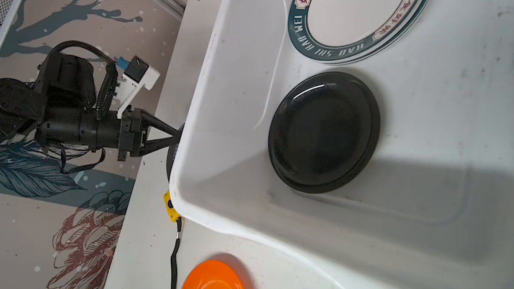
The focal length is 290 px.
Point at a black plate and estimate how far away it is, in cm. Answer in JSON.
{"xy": [325, 121], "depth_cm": 38.0}
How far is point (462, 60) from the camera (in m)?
0.300
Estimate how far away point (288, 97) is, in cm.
41.7
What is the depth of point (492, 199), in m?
0.253
